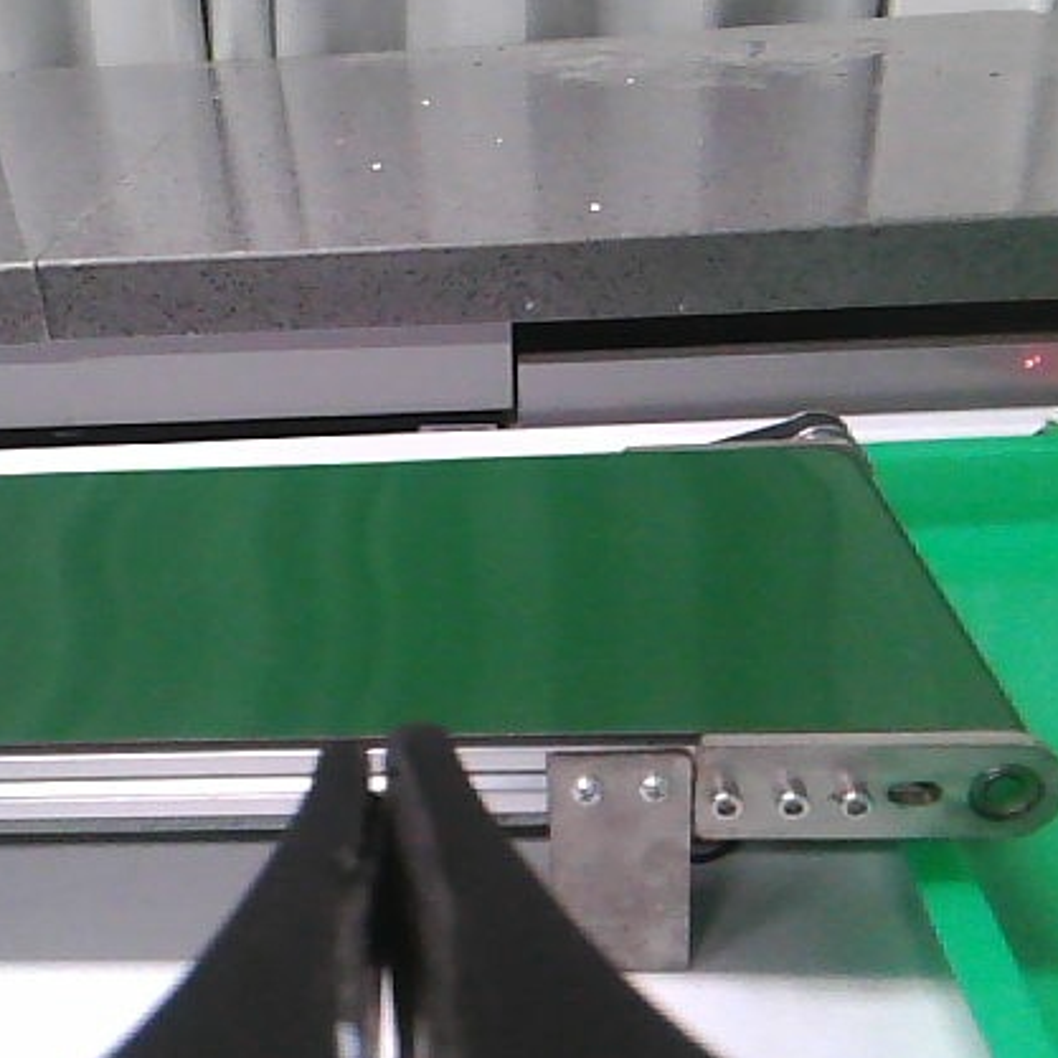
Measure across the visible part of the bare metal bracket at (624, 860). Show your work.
Real size: about 3.3 cm
Endpoints: (551, 860), (688, 860)
Size in the image = 688 - 551 = 137 px
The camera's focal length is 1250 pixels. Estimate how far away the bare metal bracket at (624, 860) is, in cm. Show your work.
Distance from the camera = focal length * real size / size in the image = 1250 * 3.3 / 137 = 30.1 cm
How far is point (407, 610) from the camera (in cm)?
34.9
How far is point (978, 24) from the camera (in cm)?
102.1
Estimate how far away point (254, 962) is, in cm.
7.7
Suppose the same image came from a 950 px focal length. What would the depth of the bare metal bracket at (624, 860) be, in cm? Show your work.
Distance from the camera = focal length * real size / size in the image = 950 * 3.3 / 137 = 22.9 cm
